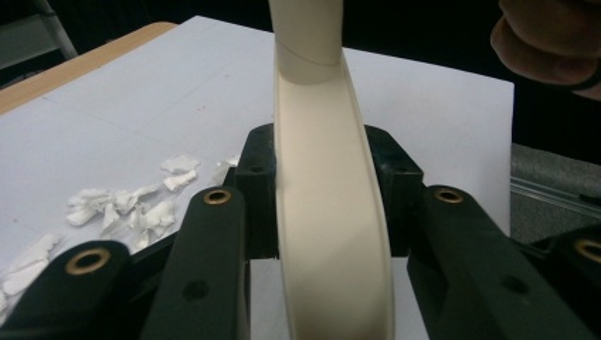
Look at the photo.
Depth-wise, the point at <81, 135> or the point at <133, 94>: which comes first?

The point at <81, 135> is closest.

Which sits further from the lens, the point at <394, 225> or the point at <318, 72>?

The point at <318, 72>, it's more distant.

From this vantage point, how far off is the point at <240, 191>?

It's about 8.0 centimetres away.

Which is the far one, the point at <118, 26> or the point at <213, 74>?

The point at <118, 26> is the more distant one.

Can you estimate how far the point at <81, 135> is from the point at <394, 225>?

approx 33.3 centimetres

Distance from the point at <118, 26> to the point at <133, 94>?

About 155.1 centimetres apart.

